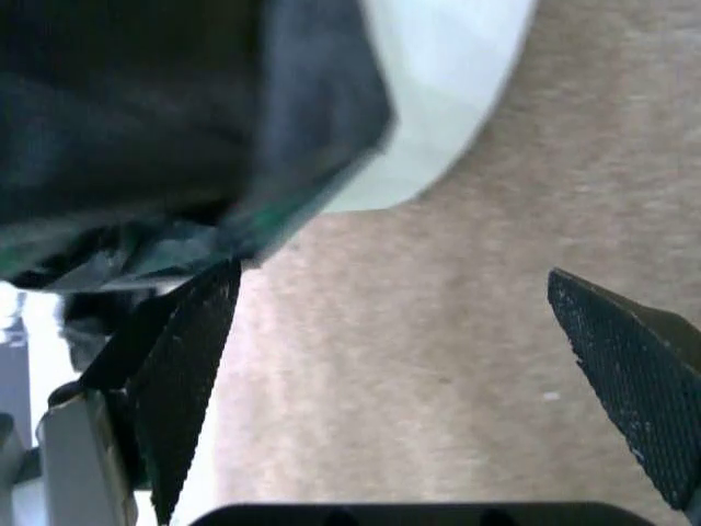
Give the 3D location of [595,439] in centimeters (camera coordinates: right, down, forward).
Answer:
(11.2, 5.9, 15.5)

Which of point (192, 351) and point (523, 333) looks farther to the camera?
point (523, 333)

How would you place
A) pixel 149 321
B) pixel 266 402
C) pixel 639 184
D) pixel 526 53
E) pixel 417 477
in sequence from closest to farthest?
pixel 149 321, pixel 639 184, pixel 526 53, pixel 417 477, pixel 266 402

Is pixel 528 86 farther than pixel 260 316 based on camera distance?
No

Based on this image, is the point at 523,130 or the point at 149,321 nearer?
the point at 149,321

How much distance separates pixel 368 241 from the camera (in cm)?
26.0

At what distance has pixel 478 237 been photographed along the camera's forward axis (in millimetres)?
195

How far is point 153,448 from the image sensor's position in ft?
0.240

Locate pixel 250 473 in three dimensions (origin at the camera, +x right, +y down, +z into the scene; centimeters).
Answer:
(-10.9, 18.2, 40.8)

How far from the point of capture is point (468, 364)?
0.660ft

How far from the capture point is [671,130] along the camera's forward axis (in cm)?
13.5

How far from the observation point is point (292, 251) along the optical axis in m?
0.336

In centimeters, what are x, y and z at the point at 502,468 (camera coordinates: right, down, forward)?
(8.4, 8.1, 18.6)

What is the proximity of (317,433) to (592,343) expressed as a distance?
0.250m

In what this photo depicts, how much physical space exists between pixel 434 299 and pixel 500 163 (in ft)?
0.229

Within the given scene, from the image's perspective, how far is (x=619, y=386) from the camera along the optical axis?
0.293 feet

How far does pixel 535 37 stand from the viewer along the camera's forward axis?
0.172 m

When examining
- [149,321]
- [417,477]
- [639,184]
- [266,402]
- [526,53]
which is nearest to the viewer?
[149,321]

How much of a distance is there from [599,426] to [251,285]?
0.326 meters

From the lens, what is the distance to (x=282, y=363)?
13.80 inches

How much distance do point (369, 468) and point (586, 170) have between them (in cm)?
20.0

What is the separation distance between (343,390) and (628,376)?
8.52 inches

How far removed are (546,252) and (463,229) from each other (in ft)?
0.147
